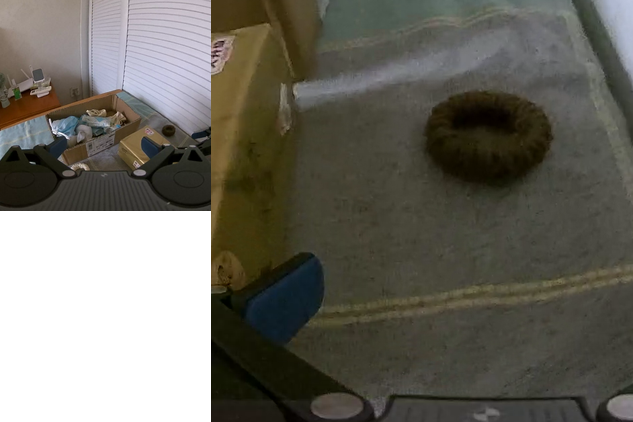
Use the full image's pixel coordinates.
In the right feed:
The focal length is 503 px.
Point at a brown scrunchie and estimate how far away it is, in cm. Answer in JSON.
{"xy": [488, 136], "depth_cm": 19.7}
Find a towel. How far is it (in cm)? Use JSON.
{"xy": [436, 223], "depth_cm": 18.6}
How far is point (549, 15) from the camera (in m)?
0.270
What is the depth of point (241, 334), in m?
0.070
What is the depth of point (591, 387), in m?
0.146
